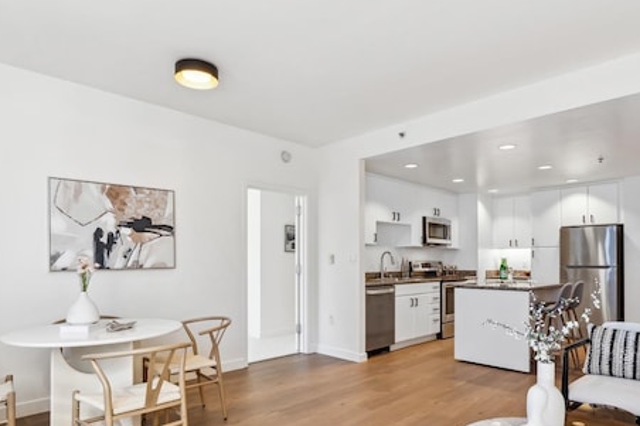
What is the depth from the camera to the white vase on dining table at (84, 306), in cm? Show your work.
Edges: (66, 315), (99, 315)
True span across the line of sight ≈ 22.1 cm
Span in pixels = 99 - 66 = 33 px
Focal length ≈ 420 px
Distance = focal length × true span / span in pixels = 420 × 22.1 / 33 = 281.3 cm
